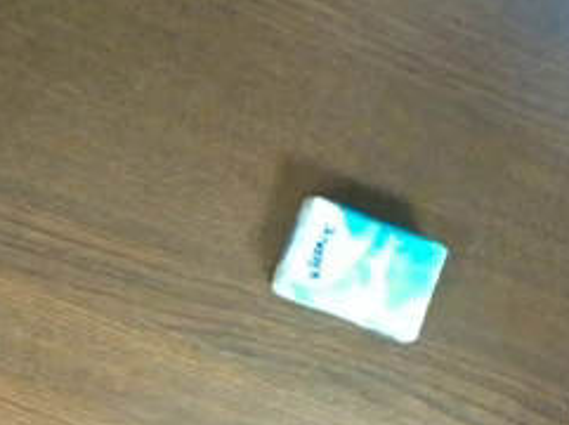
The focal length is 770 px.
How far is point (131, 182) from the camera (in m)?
0.40
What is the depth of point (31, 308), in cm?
38.7
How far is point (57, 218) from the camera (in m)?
0.39
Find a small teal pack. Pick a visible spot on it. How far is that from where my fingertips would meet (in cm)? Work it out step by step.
Where the fingertips would meet: at (195, 410), depth ≈ 9.5 cm
Small teal pack: at (360, 267), depth ≈ 38.3 cm
Forward = object depth − fingertip depth = 38.3 − 9.5 = 28.8 cm
Right of the fingertips ≈ 7.9 cm
Down from the fingertips ≈ 3.1 cm
Distance = √(forward² + right² + down²) = √(28.8² + 7.9² + 3.1²) = 30.0 cm
